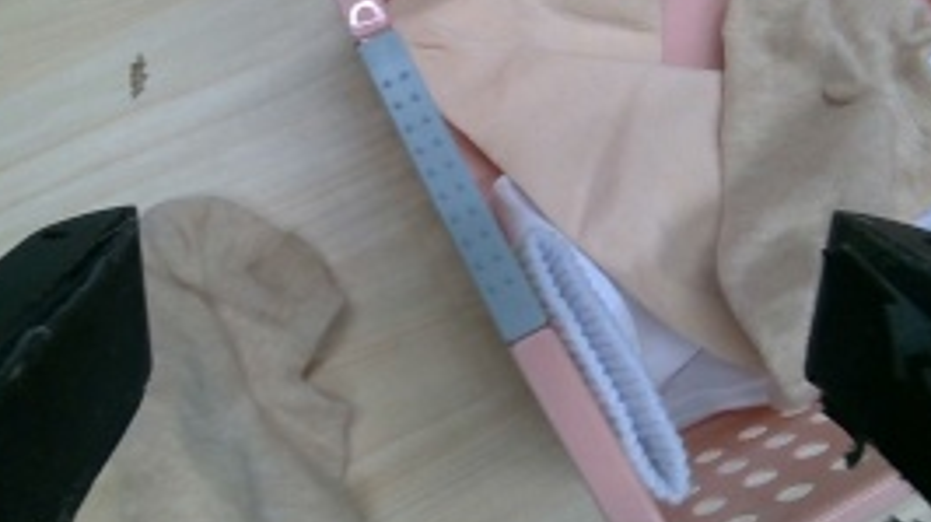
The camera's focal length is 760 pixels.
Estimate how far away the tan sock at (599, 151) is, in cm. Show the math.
True size: about 6.9 cm
Opposite edges: (542, 211), (681, 67)
Size in the image = sqrt((681 - 542)^2 + (211 - 67)^2) = 200 px
Distance = focal length * true size / size in the image = 760 * 6.9 / 200 = 26.2 cm
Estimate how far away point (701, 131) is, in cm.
24.8
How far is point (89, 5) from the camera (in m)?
0.275
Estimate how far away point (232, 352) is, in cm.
25.0
